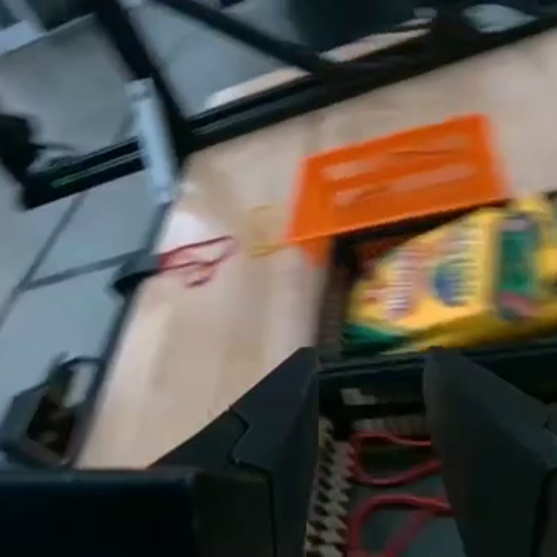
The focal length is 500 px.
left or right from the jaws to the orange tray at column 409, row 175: right
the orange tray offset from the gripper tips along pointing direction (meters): 0.33
